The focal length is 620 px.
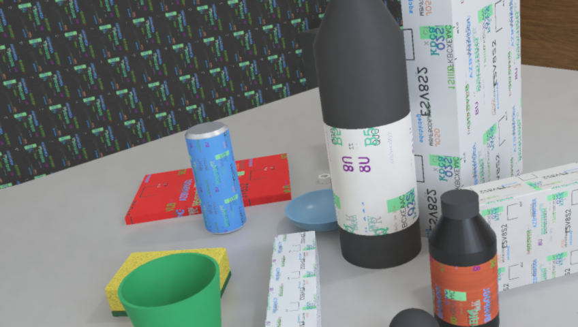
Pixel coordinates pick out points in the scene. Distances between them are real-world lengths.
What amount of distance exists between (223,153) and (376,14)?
262mm

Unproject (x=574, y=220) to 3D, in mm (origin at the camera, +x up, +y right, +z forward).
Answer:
(-52, 261, 565)

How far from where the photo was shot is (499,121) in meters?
0.714

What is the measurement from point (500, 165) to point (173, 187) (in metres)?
0.460

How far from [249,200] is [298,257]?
0.229 metres

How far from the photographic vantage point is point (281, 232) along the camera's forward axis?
0.754 metres

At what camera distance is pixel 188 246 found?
756 millimetres

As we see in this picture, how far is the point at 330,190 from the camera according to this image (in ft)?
2.596

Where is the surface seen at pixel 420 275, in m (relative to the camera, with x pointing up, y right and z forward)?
(-0.112, 0.132, 0.622)

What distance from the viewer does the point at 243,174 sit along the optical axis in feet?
3.027

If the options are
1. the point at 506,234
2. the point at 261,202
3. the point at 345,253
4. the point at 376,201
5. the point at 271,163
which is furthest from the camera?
the point at 271,163

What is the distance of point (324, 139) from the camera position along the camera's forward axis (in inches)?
41.12

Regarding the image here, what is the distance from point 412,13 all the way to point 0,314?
0.539m

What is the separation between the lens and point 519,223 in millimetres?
555

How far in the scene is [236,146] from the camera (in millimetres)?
1081

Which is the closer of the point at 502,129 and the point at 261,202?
the point at 502,129

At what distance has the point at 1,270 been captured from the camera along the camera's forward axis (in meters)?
0.775

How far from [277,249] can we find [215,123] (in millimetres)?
194

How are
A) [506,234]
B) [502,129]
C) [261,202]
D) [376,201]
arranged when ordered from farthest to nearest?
[261,202], [502,129], [376,201], [506,234]

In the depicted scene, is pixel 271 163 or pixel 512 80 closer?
pixel 512 80

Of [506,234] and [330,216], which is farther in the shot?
[330,216]

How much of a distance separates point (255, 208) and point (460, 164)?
30.2cm

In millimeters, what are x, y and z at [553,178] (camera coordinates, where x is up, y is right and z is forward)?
(-14, 242, 566)
